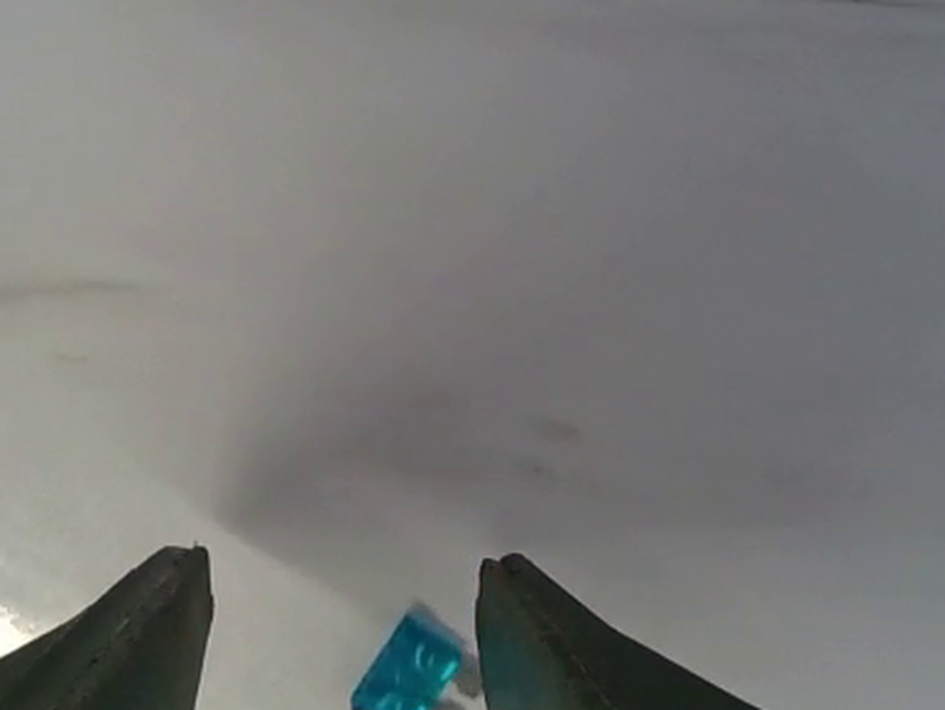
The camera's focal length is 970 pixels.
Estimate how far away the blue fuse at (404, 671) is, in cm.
17.9
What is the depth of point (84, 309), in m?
0.157
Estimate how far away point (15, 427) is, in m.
0.164
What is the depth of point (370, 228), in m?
0.151
